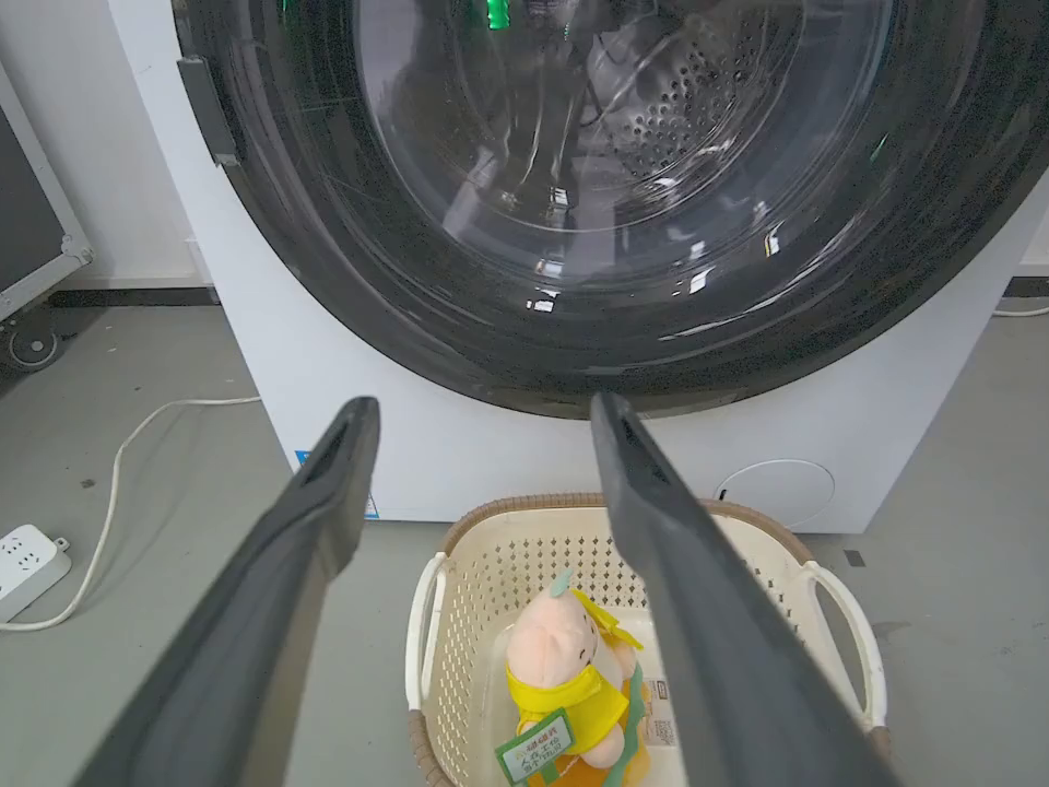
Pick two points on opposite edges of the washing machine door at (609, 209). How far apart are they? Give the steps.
Real size ≈ 46.8 cm
Edge pixels: (247, 209), (1015, 209)
Apparent size = 1015 - 247 = 768 px
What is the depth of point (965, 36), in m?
0.255
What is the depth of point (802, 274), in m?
0.338
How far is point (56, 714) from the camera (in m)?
0.499
